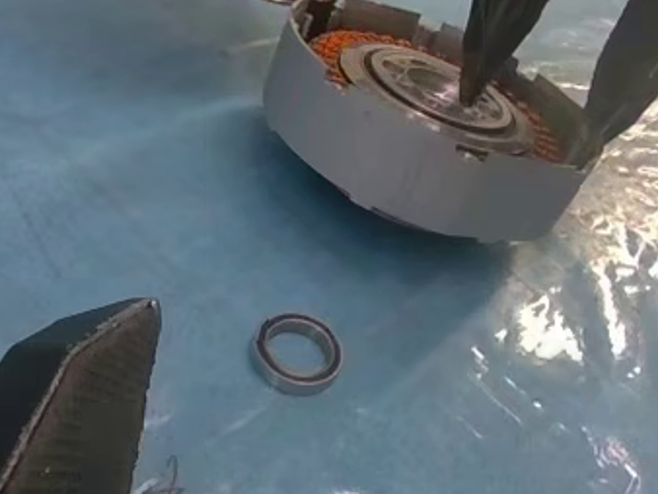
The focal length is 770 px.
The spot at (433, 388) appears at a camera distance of 18.5 cm.
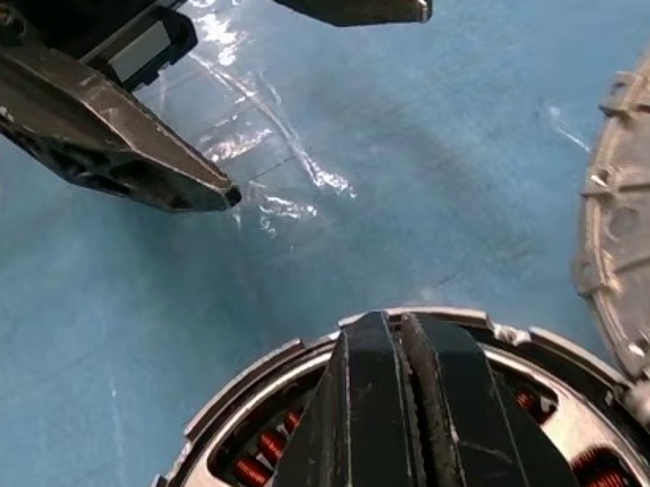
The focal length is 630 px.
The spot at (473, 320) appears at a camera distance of 11.2 cm.
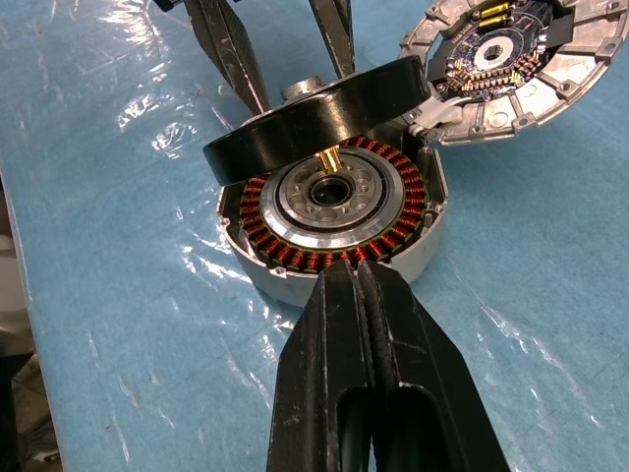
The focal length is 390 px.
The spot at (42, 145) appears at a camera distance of 28.1 cm.
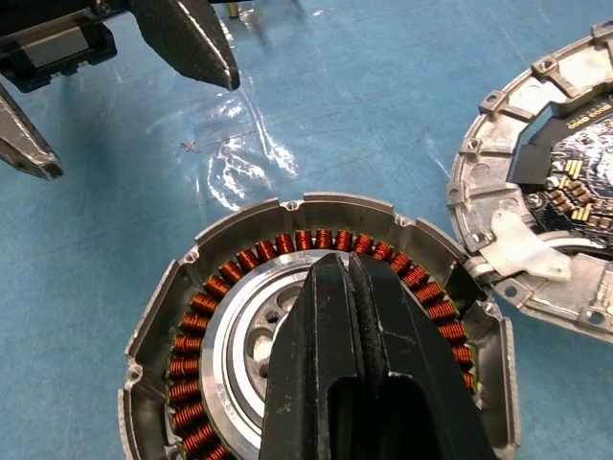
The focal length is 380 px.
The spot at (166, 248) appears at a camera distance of 16.3 cm.
